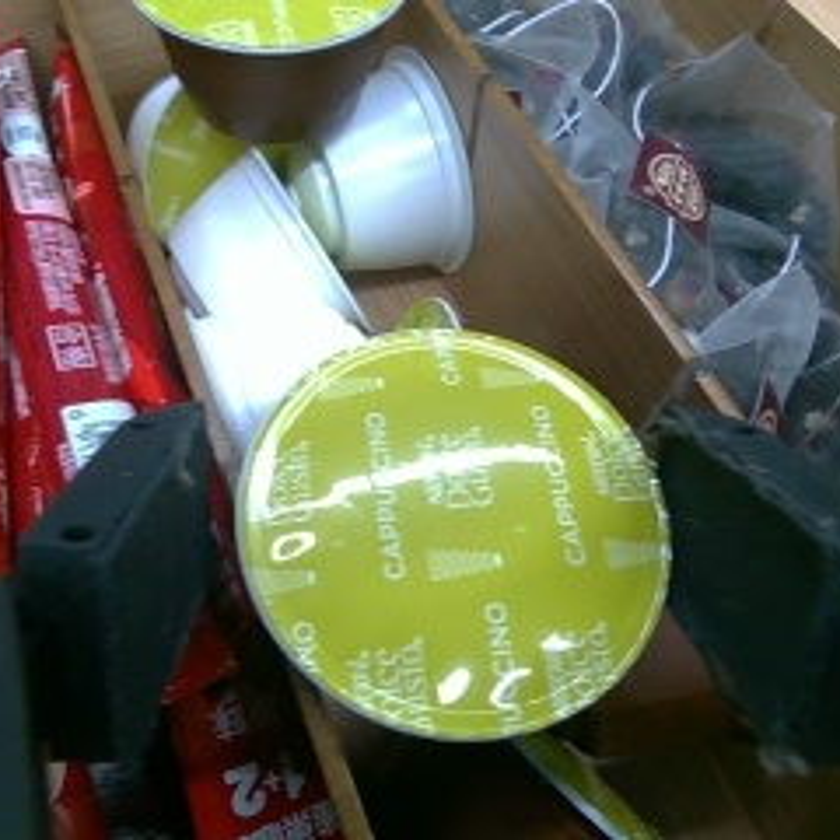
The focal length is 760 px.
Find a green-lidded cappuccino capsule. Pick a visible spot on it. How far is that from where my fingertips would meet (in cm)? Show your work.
Where the fingertips would meet: at (436, 470), depth ≈ 11.4 cm
Green-lidded cappuccino capsule: at (453, 530), depth ≈ 8.3 cm
Forward = object depth - fingertip depth = 8.3 - 11.4 = -3.1 cm
Right of the fingertips ≈ -0.1 cm
Down from the fingertips ≈ 0.5 cm
Straight-line distance = √(forward² + right² + down²) = √((-3.1)² + (-0.1)² + 0.5²) = 3.1 cm
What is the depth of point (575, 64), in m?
0.165
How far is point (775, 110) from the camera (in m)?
0.149
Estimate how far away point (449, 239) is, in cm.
17.6
